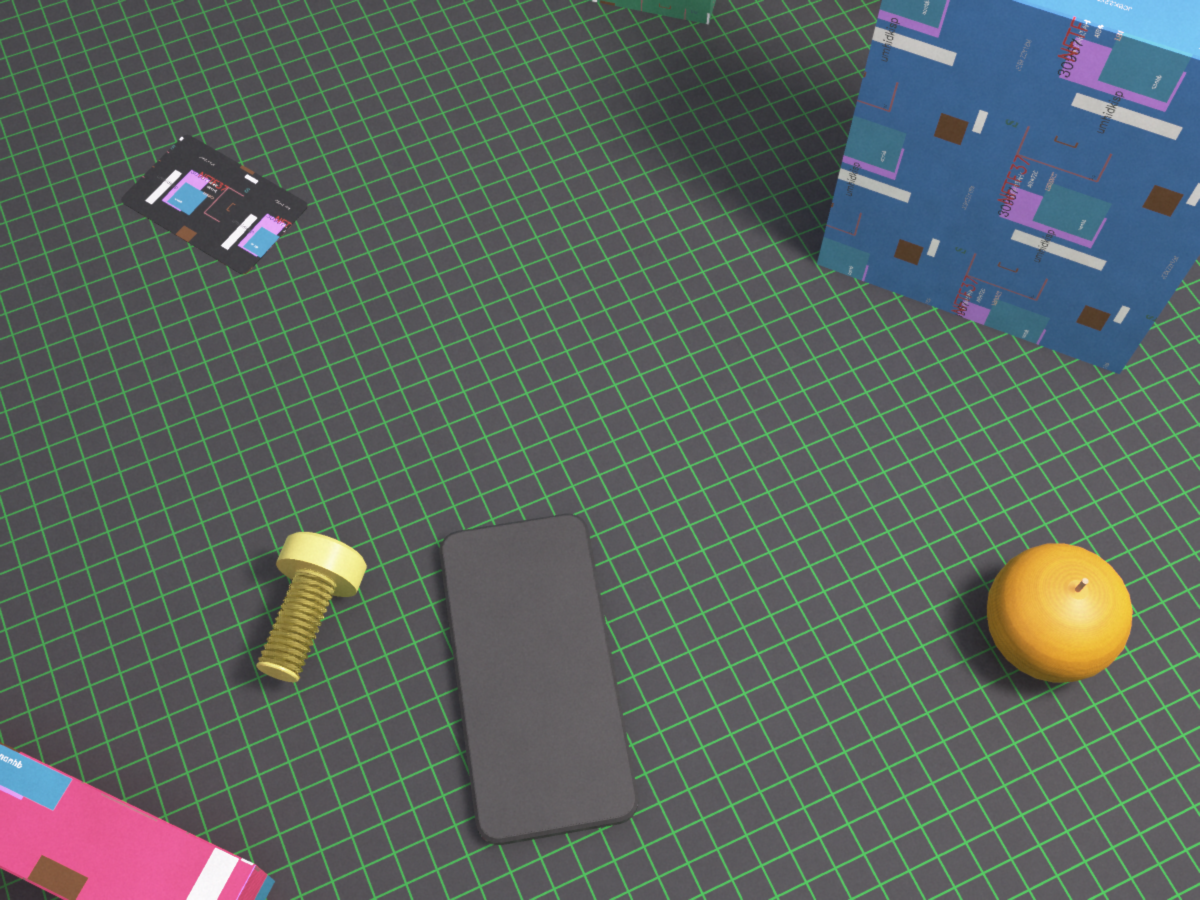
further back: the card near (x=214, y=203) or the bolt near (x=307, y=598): the card
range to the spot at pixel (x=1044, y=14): 53.4 cm
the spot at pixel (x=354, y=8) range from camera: 80.7 cm
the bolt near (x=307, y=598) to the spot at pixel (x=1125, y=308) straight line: 39.7 cm
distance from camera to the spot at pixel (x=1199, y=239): 59.9 cm
